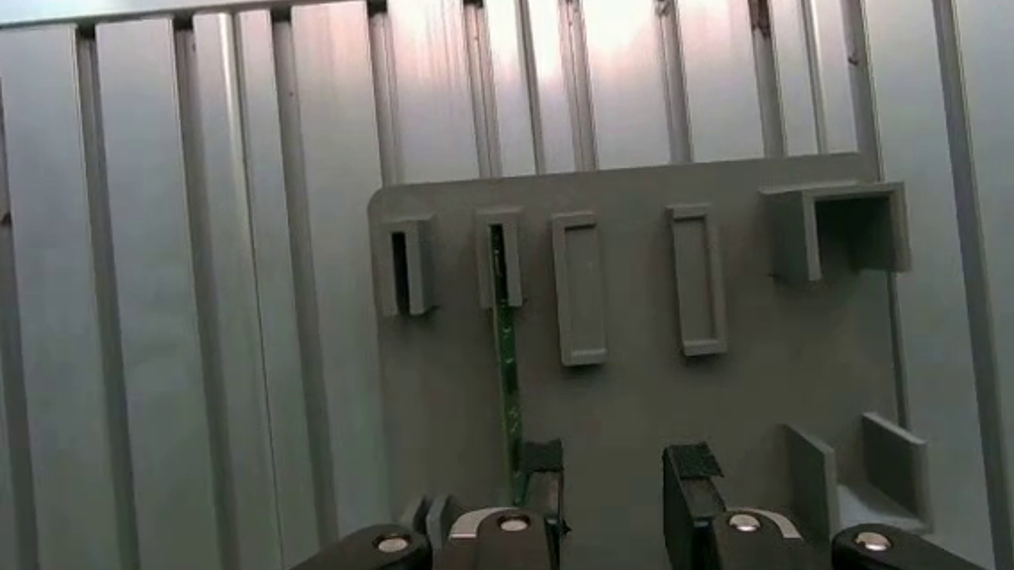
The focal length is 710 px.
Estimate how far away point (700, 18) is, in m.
0.297
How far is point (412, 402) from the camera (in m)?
0.281
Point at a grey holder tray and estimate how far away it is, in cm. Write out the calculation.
Pixel: (701, 302)
Edges: (386, 412), (894, 374)
Size in pixels = sqrt((894 - 386)**2 + (412 - 374)**2) = 509 px
True size ~ 20.6 cm
Depth = focal length * true size / size in pixels = 710 * 20.6 / 509 = 28.7 cm
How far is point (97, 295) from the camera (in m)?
0.285
